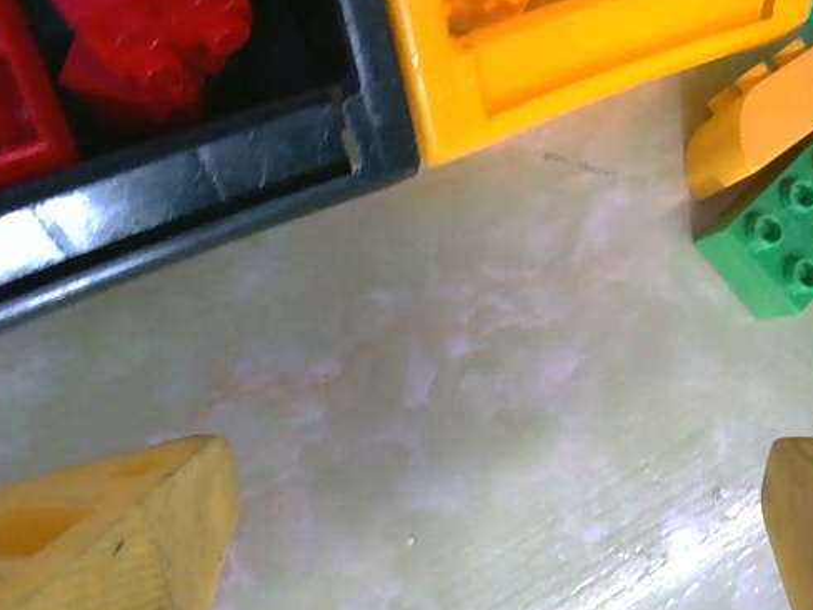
Pulling the black plastic bin @ x=177, y=200 to centre it in the picture: is the trailing edge its left or right side?
left
Would the black plastic bin @ x=177, y=200 be cut away before the middle if you cropped the photo bit by bit from its right side?
no
If the orange-yellow curved brick @ x=792, y=109 were dragged vertically to the bottom of the photo, would the bottom-right quarter contain it?
yes
